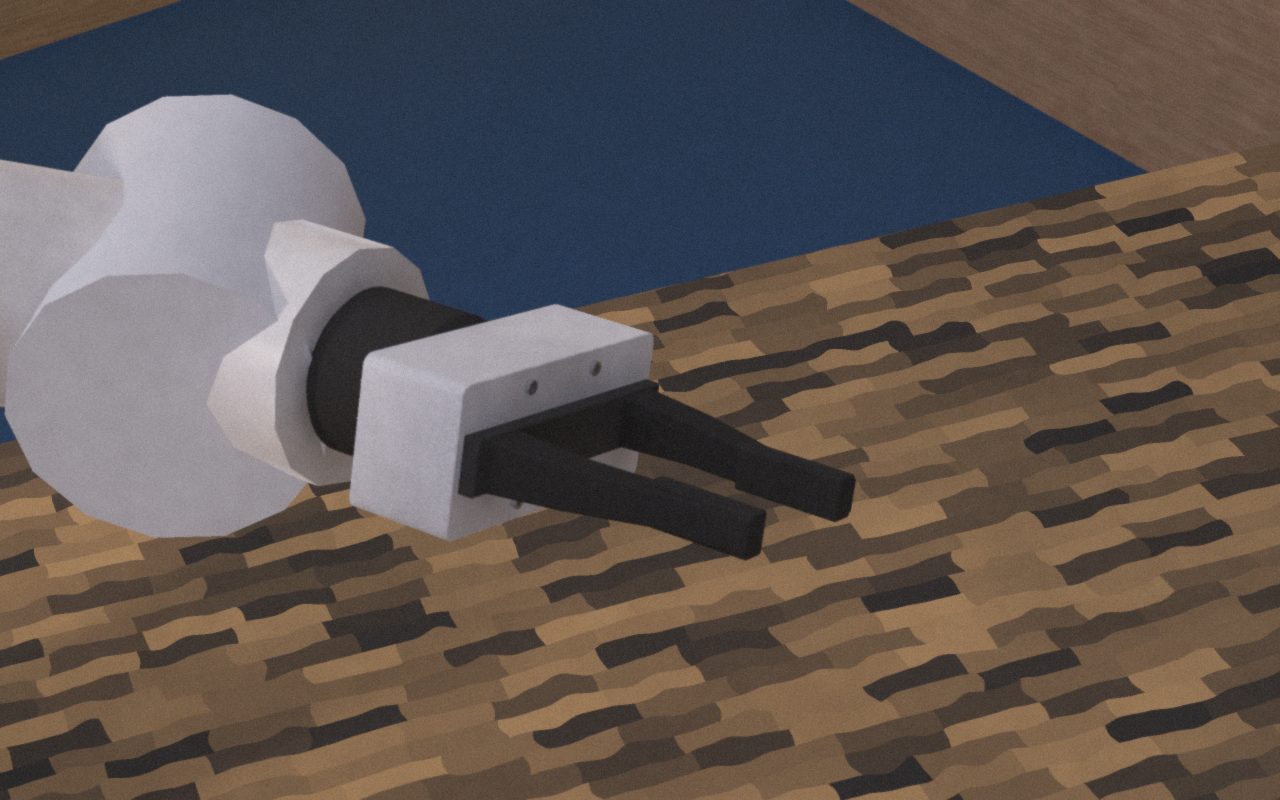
* **point (x=1277, y=7) distance from viewpoint:** 114.4 inches.
* **point (x=684, y=719) camera range:** 43.8 inches.
* **camera range to point (x=7, y=173):** 35.3 inches.
* **closest to lens, point (x=109, y=198) or point (x=7, y=698):** Point (x=109, y=198).
* **point (x=461, y=603) camera distance:** 46.3 inches.
* **depth reading for point (x=850, y=195):** 124.1 inches.
* **true distance point (x=109, y=198) to point (x=7, y=173):** 1.3 inches.
